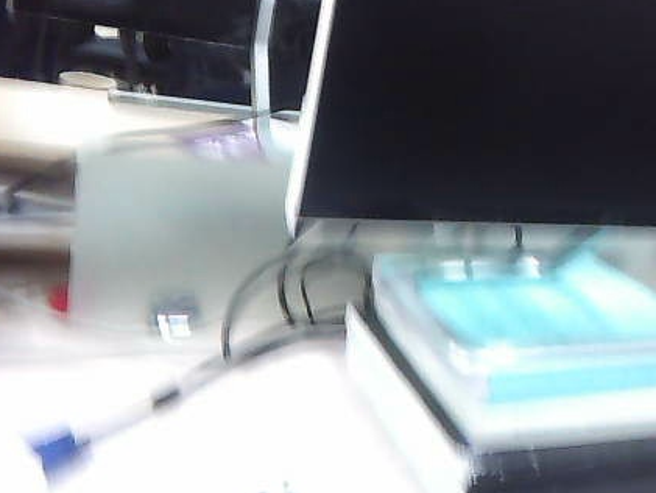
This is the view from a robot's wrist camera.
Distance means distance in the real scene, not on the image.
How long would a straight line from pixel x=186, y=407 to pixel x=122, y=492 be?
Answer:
95 millimetres.
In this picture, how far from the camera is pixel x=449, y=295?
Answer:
576 millimetres.
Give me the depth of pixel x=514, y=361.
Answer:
495 millimetres.
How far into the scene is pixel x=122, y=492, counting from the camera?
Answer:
455 millimetres.
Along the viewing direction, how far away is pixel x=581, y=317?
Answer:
589 millimetres.
